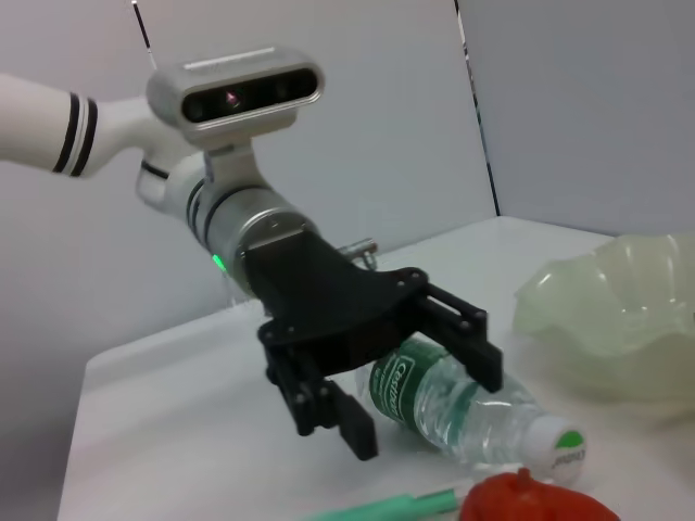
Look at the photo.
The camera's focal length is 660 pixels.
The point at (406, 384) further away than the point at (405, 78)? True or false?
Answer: False
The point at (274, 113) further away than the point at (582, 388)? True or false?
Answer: False
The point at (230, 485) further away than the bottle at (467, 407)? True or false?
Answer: True
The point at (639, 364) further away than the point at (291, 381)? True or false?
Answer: True
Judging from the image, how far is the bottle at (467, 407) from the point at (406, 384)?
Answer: 5.3 centimetres
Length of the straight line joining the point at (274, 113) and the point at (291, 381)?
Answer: 14.3 centimetres
